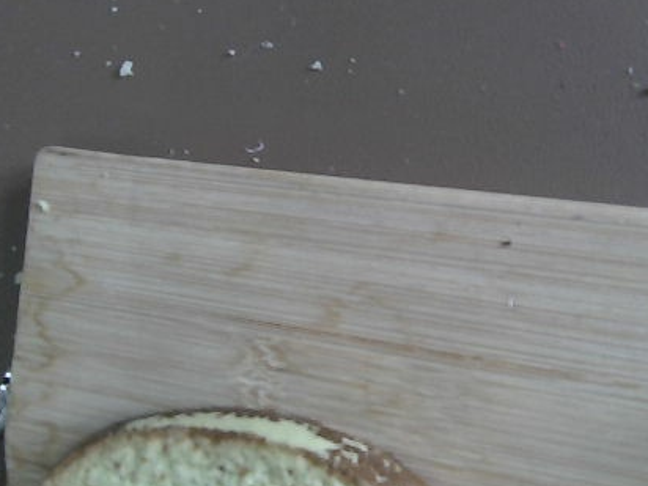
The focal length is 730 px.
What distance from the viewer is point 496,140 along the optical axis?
18.6cm

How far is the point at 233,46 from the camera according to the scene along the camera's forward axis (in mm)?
208

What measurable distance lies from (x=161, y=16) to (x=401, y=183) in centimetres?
8.8

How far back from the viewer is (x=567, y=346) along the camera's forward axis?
0.164 meters

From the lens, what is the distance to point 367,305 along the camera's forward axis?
177 mm

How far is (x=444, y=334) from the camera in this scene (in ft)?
0.564

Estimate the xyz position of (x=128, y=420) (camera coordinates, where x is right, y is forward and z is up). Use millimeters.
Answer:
(-52, 195, -47)

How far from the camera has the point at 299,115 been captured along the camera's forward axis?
0.662ft

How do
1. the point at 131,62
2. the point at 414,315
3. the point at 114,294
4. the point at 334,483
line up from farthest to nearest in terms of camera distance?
the point at 131,62 > the point at 114,294 > the point at 414,315 > the point at 334,483

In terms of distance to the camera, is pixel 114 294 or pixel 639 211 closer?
pixel 639 211

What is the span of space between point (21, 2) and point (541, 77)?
159 mm

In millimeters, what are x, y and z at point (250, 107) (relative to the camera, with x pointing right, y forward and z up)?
(-20, 206, 38)

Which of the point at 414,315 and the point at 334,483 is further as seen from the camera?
the point at 414,315

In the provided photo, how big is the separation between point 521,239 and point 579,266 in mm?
14

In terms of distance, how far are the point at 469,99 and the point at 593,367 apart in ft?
0.244

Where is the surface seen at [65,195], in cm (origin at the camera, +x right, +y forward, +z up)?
(-7.0, 20.2, 1.3)

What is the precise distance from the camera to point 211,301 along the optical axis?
0.620 ft

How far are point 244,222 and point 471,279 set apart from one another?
0.194ft

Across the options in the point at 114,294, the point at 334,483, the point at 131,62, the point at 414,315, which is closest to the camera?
the point at 334,483

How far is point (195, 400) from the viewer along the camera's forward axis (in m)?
0.190

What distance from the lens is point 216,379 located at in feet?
0.617

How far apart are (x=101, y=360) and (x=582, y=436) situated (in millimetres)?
124

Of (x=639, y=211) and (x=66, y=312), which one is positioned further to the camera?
(x=66, y=312)
